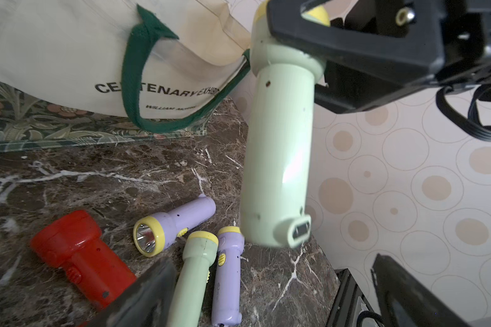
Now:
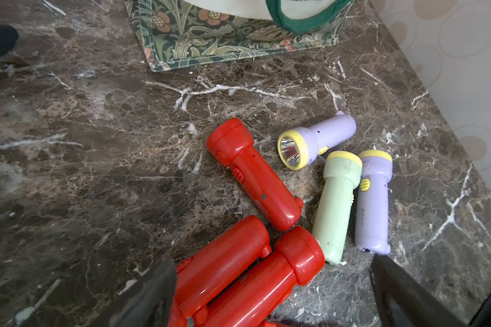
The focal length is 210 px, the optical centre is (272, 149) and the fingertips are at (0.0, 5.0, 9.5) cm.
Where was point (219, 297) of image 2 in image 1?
out of view
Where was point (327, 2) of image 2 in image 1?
[187, 112]
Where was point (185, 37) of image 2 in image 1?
[24, 121]
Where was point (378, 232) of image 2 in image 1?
[230, 304]
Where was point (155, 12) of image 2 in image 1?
out of view
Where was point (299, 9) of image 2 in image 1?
[162, 115]
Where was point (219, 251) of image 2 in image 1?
out of view
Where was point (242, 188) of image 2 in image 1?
[78, 290]
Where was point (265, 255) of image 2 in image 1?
out of view
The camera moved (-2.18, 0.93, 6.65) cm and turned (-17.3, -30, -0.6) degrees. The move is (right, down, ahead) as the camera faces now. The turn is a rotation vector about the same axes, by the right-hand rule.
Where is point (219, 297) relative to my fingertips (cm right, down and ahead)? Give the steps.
Match in image 1: out of view, so can't triangulate
Depth ≈ 17.4 cm
Right of the camera ≈ -4.4 cm
Down from the camera ≈ 11.5 cm
From the fingertips = (right, down, depth) − fingertips = (-4.4, 11.5, 17.4) − (0.0, 5.0, 9.5) = (-4.4, 6.5, 7.9) cm
If I closed now, would that point be between the fingertips? no
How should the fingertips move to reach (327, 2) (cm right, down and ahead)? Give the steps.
Match in image 1: (187, 112)
Lens distortion: small, but non-square pixels can throw off triangulation
Depth ≈ 24.1 cm
Right of the camera ≈ 6.3 cm
Down from the camera ≈ -15.9 cm
From the fingertips = (right, down, depth) − fingertips = (6.3, -15.9, 24.1) − (0.0, 5.0, 9.5) = (6.3, -20.9, 14.6) cm
If I closed now, would that point be between the fingertips? no
